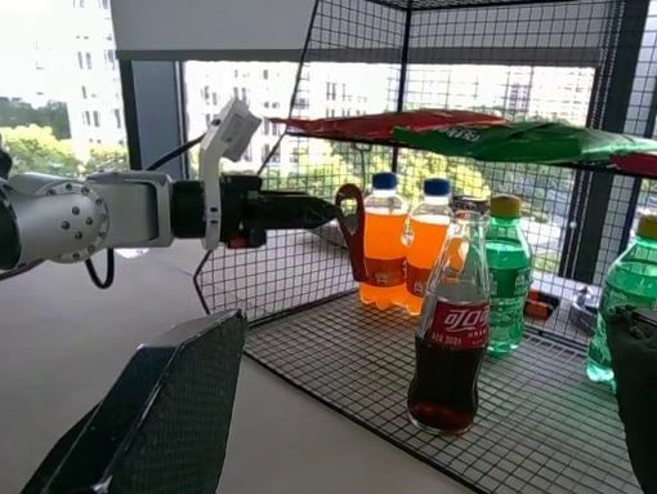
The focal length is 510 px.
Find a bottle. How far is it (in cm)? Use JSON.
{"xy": [508, 250], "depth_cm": 47.9}
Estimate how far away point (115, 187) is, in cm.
38.9
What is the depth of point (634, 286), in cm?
42.3
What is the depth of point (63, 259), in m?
0.37
